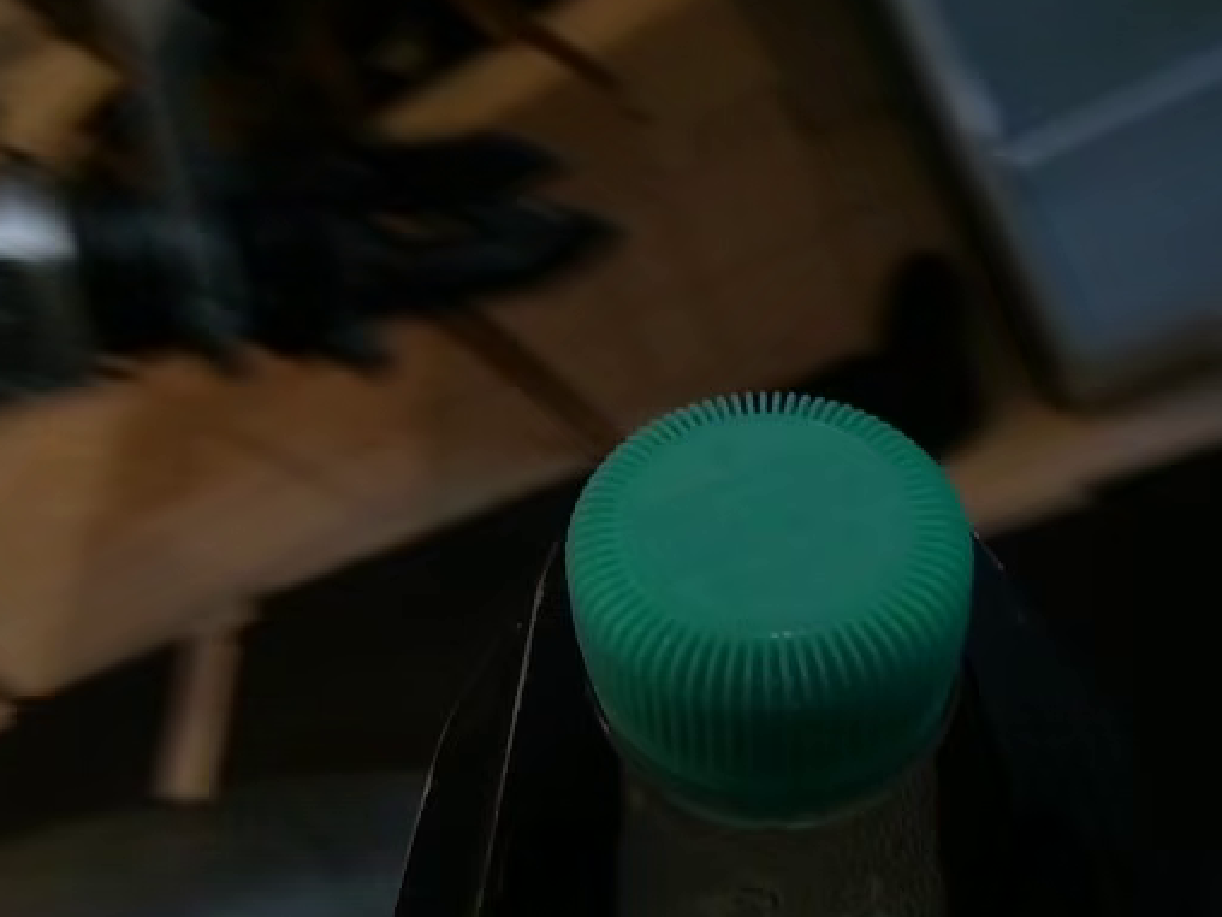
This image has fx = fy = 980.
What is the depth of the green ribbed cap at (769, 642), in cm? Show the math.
Actual size ~ 3.1 cm
Endpoints: (769, 395), (769, 817)
Size in the image = 817 - 395 = 422 px
Depth = focal length * actual size / size in the image = 980 * 3.1 / 422 = 7.2 cm
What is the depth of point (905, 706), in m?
0.06
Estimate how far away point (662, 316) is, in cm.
96.1
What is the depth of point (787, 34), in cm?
91.5
